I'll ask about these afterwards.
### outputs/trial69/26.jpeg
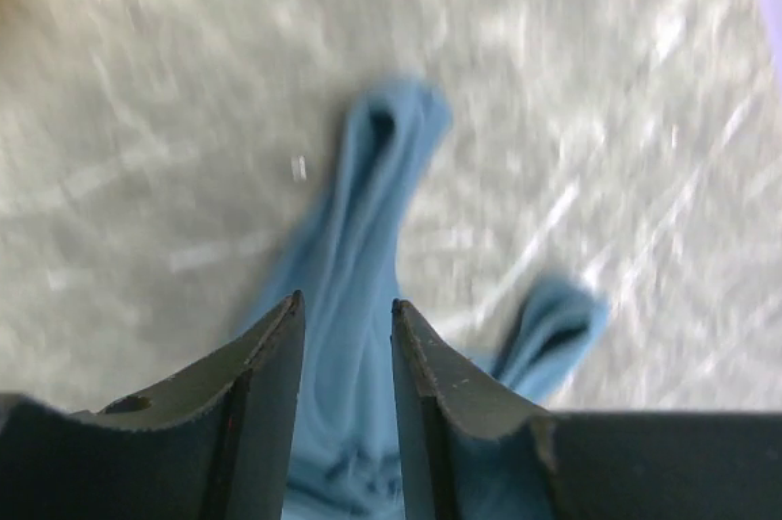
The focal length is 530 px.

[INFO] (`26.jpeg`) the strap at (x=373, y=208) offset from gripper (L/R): right by 0.7 cm
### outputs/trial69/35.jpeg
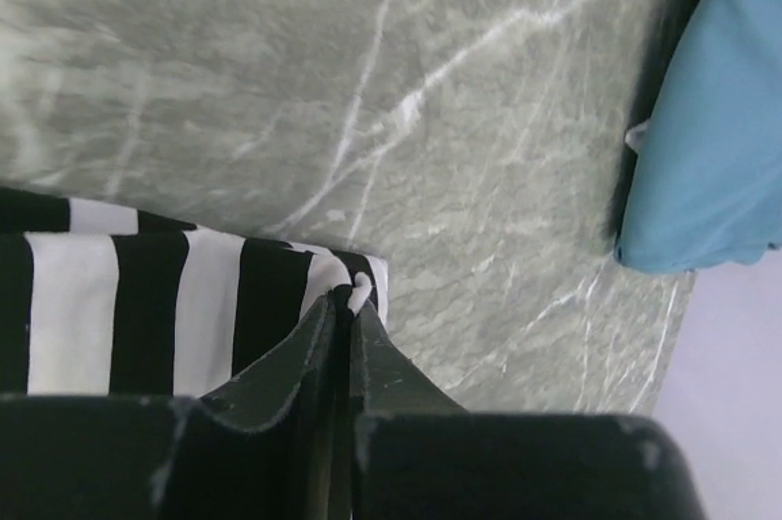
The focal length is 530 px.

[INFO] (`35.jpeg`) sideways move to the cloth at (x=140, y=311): left by 6.8 cm
